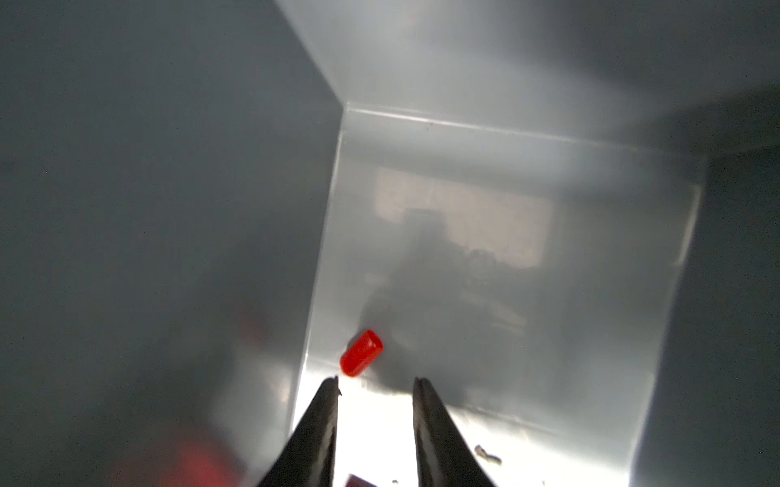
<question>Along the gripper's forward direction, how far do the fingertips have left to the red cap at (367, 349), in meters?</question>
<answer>0.017 m</answer>
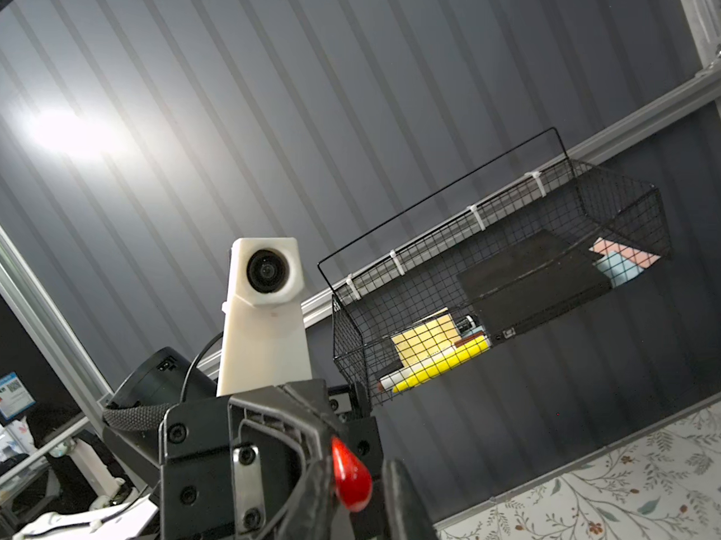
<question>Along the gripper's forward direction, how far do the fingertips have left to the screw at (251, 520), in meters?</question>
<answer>0.019 m</answer>
